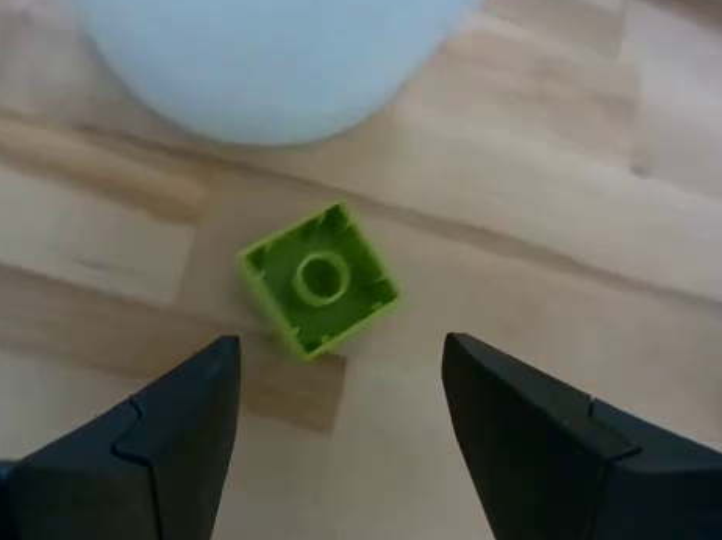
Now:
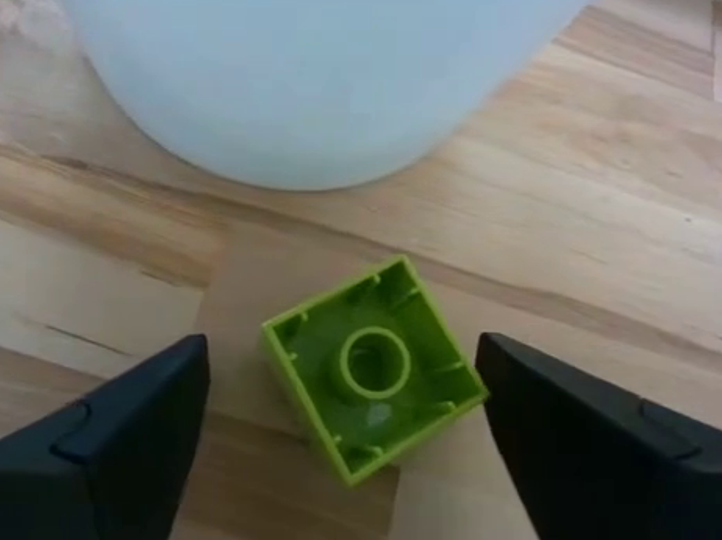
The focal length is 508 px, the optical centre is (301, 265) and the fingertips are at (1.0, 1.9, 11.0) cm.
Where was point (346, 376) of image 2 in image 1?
[302, 288]
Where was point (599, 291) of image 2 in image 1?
[510, 222]
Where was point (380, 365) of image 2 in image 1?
[326, 280]
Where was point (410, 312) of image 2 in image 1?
[346, 241]
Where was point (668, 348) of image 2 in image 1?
[564, 267]
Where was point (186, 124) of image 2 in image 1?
[175, 97]
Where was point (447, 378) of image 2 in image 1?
[375, 287]
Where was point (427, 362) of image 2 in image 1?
[360, 278]
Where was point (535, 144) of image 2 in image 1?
[462, 102]
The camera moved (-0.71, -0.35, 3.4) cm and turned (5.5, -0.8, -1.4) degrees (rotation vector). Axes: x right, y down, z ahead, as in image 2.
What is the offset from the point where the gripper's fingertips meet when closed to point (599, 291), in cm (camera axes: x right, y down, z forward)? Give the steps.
Match in image 1: (510, 222)
Lens distortion: small
Corrected for the turn = (510, 222) rotated by (-5.5, 0.8, 1.4) degrees = (518, 276)
Disparity in x = 518 − 599 = -81 px
Pixels from centre = 518 − 301 = 217 px
Depth = (focal length × move right − pixels from centre × move ahead) / disparity = (508 × (-0.71) − 217 × 3.4) / (-81) = (-360.68 − 737.8) / (-81) = -1098.48 / (-81) = 13.6 cm
Right of the camera = (x − centre x) × depth / focal length = (599 − 301) × 13.6 / 508 = 8.0 cm
Down from the camera = (y − centre y) × depth / focal length = (291 − 265) × 13.6 / 508 = 0.7 cm
Offset = (right, down, depth) − fingertips = (8.0, 0.7, 13.6) − (1.0, 1.9, 11.0) = (7.0, -1.2, 2.6) cm
Between the fingers? no
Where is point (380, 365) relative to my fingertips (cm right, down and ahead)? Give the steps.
Match in image 1: (326, 280)
Lens distortion: small
Corrected for the turn = (326, 280) rotated by (-5.5, 0.8, 1.4) degrees = (332, 330)
Disparity in x = 332 − 380 = -48 px
Pixels from centre = 332 − 301 = 31 px
Depth = (focal length × move right − pixels from centre × move ahead) / disparity = (508 × (-0.71) − 31 × 3.4) / (-48) = (-360.68 − 105.4) / (-48) = -466.08 / (-48) = 9.7 cm
Right of the camera = (x − centre x) × depth / focal length = (380 − 301) × 9.7 / 508 = 1.5 cm
Down from the camera = (y − centre y) × depth / focal length = (365 − 265) × 9.7 / 508 = 1.9 cm
Offset = (right, down, depth) − fingertips = (1.5, 1.9, 9.7) − (1.0, 1.9, 11.0) = (0.5, 0.0, -1.3) cm
Between the fingers? yes
